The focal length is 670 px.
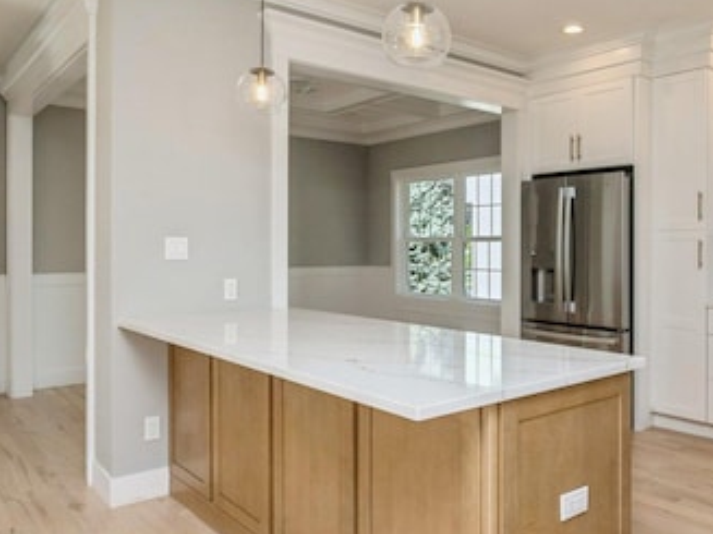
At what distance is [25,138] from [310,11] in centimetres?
311

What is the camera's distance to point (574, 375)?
5.94 ft

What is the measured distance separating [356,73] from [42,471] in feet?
9.27

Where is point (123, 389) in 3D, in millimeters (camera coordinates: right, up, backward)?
(-1087, -575, -3431)

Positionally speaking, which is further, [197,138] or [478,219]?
[478,219]

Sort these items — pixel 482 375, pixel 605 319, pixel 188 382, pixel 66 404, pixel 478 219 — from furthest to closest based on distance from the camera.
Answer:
pixel 478 219, pixel 66 404, pixel 605 319, pixel 188 382, pixel 482 375

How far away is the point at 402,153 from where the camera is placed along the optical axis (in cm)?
741

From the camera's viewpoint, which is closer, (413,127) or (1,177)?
(1,177)

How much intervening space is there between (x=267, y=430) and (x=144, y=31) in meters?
2.01

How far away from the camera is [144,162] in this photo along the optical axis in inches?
134

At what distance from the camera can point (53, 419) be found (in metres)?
5.11

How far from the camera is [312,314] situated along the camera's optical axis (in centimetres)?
334

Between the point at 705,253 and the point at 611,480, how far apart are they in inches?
103

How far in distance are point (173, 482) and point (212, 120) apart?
1.82 metres

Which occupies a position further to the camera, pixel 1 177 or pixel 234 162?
pixel 1 177

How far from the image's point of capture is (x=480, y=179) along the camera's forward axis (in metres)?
6.56

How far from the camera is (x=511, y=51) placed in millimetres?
4696

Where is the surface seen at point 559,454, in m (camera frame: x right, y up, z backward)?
(0.58, -0.53, -1.86)

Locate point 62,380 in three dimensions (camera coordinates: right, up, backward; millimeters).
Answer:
(-2466, -955, -6219)

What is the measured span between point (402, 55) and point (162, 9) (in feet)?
5.59

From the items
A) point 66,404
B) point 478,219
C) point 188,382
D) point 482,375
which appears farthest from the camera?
point 478,219

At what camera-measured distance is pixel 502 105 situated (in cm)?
484

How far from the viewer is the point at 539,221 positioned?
4707 mm
